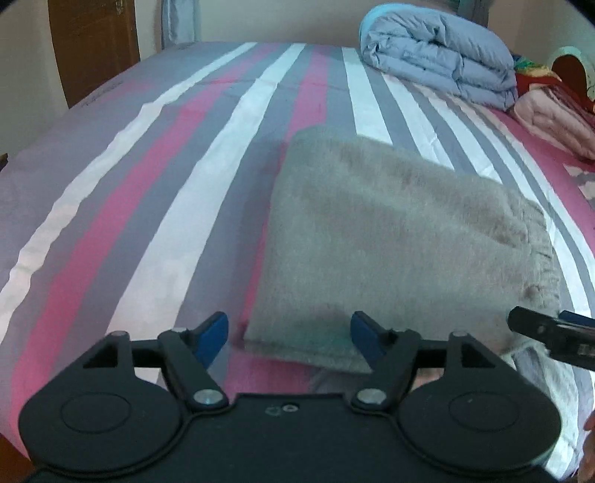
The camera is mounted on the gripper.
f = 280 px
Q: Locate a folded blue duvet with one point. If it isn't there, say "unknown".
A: x=438, y=56
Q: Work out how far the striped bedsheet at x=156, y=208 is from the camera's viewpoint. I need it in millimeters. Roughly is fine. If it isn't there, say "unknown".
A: 271 millimetres
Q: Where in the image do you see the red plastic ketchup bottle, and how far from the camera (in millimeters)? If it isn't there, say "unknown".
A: unknown
